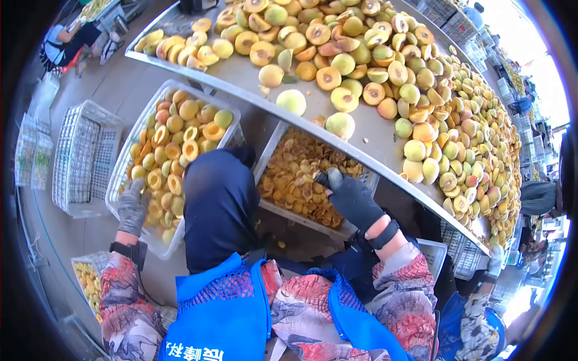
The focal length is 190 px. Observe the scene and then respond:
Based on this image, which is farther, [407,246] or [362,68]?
[362,68]

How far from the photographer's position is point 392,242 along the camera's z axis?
284mm

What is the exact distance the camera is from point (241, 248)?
34.5 cm

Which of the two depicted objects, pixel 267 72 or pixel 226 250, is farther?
pixel 267 72

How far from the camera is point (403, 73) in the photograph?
1.186 feet

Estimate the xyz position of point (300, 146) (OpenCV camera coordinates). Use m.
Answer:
(0.030, -0.090, 0.617)

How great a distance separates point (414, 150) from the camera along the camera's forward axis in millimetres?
387

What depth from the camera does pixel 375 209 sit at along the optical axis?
0.32m

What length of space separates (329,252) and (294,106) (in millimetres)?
632

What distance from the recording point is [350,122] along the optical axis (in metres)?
0.39

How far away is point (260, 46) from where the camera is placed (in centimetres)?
36.9

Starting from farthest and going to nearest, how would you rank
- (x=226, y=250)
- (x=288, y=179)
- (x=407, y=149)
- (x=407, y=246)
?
(x=288, y=179), (x=407, y=149), (x=226, y=250), (x=407, y=246)

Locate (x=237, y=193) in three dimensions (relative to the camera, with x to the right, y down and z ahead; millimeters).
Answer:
(-99, 37, 328)

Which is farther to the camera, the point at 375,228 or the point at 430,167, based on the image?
the point at 430,167

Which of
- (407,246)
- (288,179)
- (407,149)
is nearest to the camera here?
(407,246)

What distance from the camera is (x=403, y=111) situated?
15.68 inches

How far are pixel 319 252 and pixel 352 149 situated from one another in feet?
1.77

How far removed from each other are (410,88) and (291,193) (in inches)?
17.28

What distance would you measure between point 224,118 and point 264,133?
0.996ft

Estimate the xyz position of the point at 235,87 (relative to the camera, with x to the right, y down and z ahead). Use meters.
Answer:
(-0.117, -0.178, 0.342)

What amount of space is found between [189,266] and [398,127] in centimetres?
62.3

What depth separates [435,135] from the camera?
0.38m

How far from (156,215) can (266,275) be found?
0.47 meters
